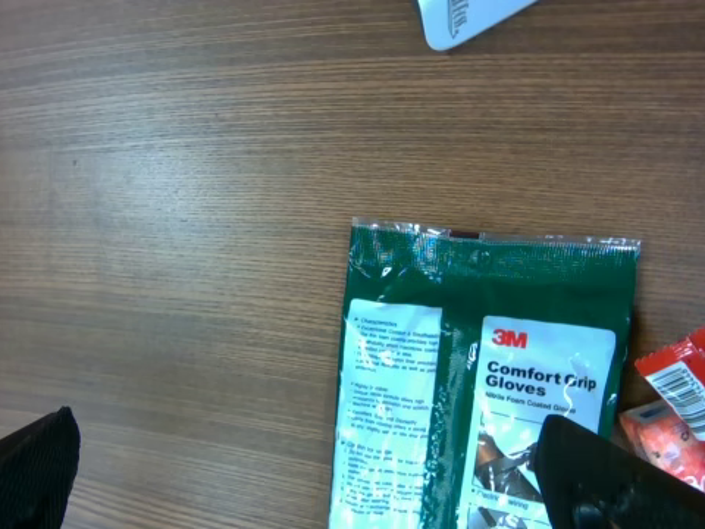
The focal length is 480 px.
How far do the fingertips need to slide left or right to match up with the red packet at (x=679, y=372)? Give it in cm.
15.9 to the right
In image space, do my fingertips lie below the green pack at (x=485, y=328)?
yes
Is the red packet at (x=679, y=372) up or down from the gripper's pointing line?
down
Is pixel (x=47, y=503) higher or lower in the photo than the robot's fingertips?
lower
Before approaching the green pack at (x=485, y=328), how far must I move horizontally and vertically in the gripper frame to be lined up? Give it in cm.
8.8 to the right; 5.7 down
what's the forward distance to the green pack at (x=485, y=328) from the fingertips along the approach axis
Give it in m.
0.131
